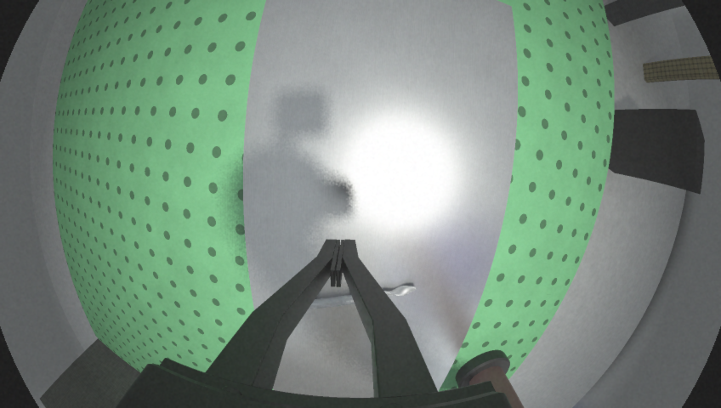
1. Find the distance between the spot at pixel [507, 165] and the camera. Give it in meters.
Roughly 0.208 m.
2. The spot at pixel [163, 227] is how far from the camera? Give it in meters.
I'd estimate 0.221 m.
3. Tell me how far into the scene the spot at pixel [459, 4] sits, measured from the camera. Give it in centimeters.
It's about 16.9 cm away.
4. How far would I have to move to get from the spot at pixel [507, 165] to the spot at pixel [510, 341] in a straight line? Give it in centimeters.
Roughly 26.7 cm in a straight line.
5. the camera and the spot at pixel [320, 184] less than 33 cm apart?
Yes
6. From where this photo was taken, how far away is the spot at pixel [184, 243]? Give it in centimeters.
I'd estimate 22.6 cm.
